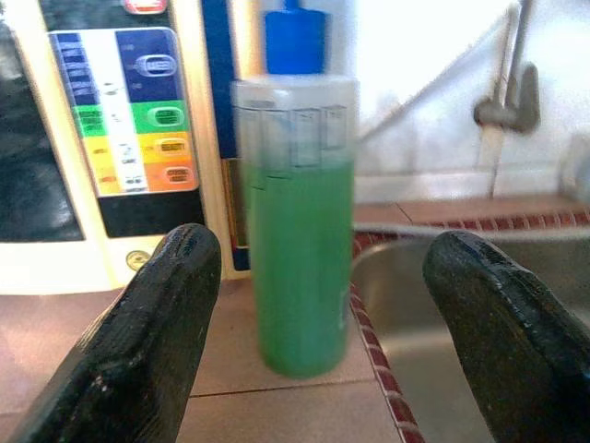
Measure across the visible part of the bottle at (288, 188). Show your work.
True span ≈ 5.5 cm
Edges: (244, 188), (352, 188)
Span in the image = 352 - 244 = 108 px
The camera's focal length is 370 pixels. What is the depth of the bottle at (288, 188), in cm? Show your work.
Depth = focal length · true span / span in the image = 370 · 5.5 / 108 = 18.8 cm
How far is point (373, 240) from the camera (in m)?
0.40
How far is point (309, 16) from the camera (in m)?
0.16
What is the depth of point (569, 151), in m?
0.46
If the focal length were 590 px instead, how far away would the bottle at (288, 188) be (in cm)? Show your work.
Depth = focal length · true span / span in the image = 590 · 5.5 / 108 = 30.0 cm
